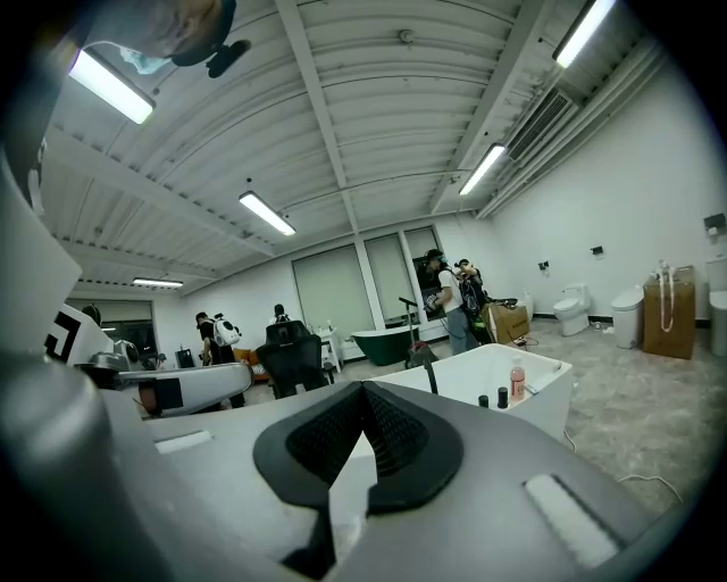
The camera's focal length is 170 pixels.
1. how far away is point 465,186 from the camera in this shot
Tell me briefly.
The image puts point 465,186 at a depth of 7.2 ft.
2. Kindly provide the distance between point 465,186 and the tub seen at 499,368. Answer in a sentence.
As the crow flies, point 465,186 to the tub seen at 499,368 is 8.5 ft.
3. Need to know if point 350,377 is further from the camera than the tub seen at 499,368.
Yes
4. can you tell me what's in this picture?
a fisheye view past a black-tipped gripper into a big white room with bathtubs, toilets, cardboard boxes and a few people standing around.
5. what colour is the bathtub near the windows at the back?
dark green with a white inside
